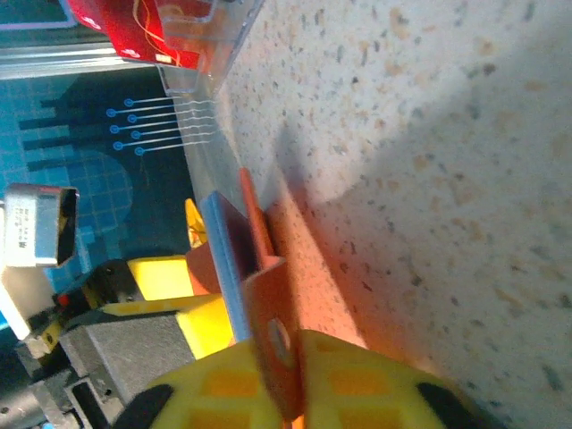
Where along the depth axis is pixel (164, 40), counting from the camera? About 17.7 centimeters.
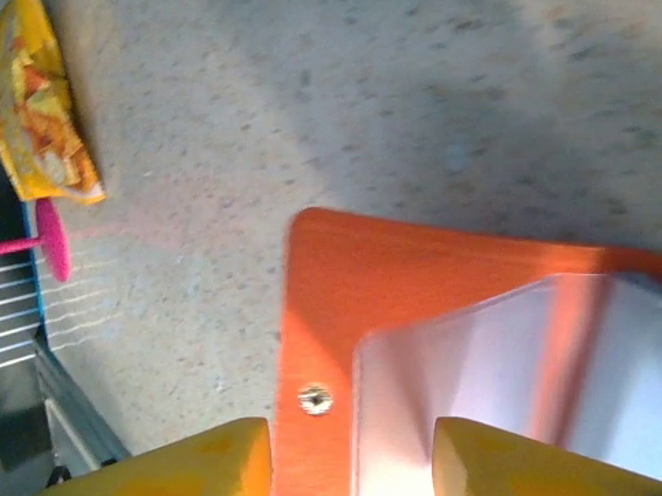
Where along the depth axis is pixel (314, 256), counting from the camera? About 12.7 centimeters.
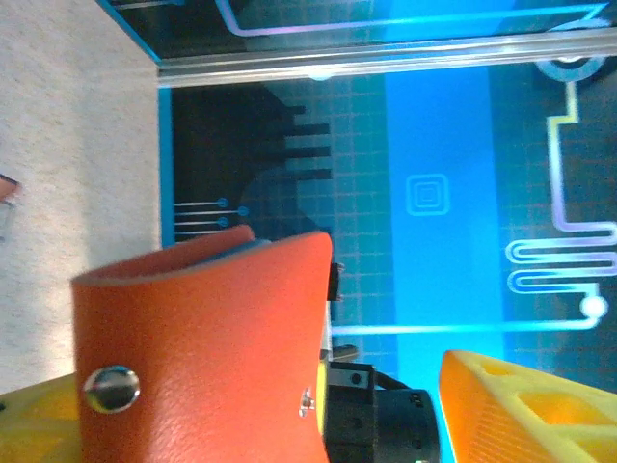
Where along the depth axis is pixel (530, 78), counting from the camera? About 68.7 centimeters.
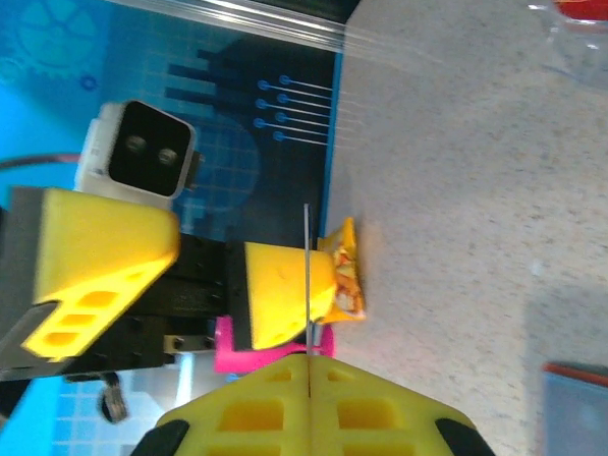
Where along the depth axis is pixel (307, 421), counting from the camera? About 6.3 centimeters.
